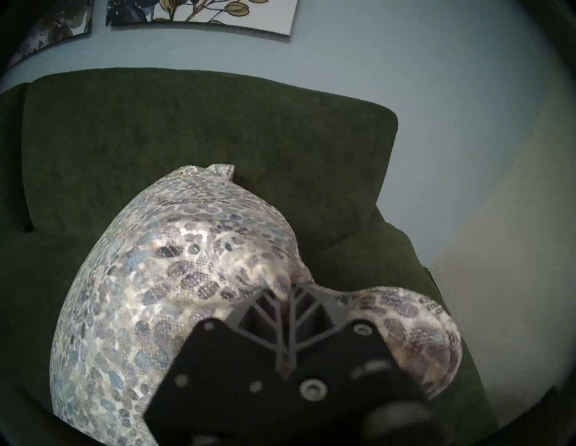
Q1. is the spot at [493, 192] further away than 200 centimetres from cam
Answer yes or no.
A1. no

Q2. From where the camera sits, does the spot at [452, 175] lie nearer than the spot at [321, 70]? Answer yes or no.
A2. no

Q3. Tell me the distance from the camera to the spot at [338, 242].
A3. Close to 52.5 centimetres.

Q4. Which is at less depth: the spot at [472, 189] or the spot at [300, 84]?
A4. I'd say the spot at [300, 84].

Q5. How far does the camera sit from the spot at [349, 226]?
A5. Estimated at 52.6 centimetres.

